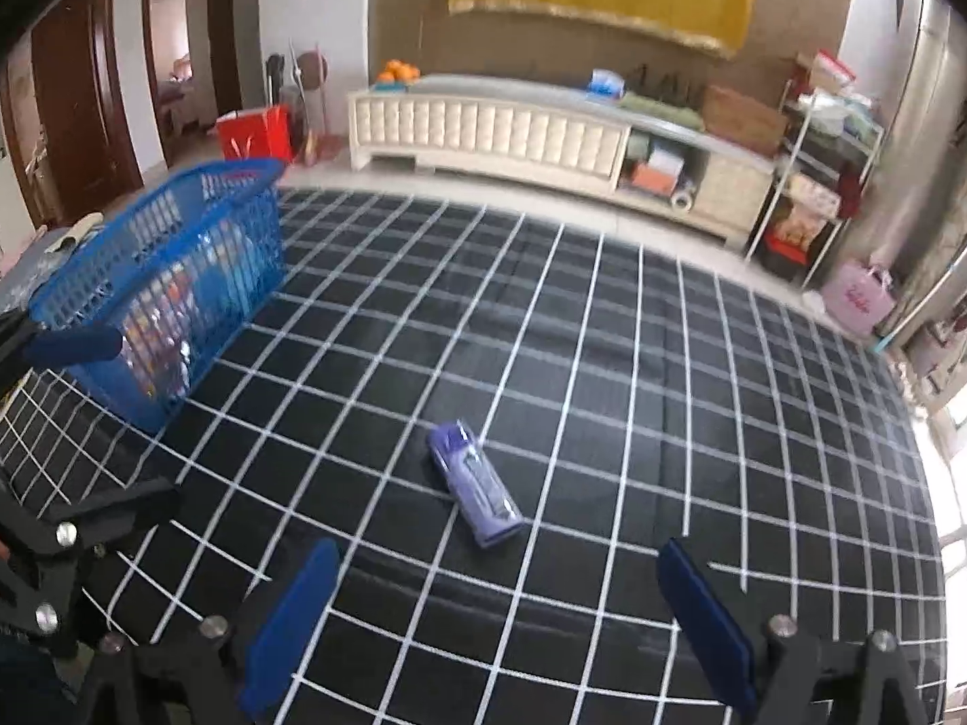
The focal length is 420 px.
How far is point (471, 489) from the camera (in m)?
0.251
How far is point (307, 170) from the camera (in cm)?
157.6
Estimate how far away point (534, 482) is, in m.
0.280
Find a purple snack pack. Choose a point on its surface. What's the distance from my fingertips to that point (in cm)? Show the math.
Where the fingertips would meet: pixel (501, 535), depth: about 12.9 cm
Purple snack pack: pixel (473, 482), depth: about 25.4 cm
Ahead = object depth - fingertip depth = 25.4 - 12.9 = 12.5 cm
Right of the fingertips: about -1.6 cm
Down from the fingertips: about 0.1 cm
Straight-line distance = sqrt(ahead^2 + right^2 + down^2) = sqrt(12.5^2 + (-1.6)^2 + 0.1^2) = 12.6 cm
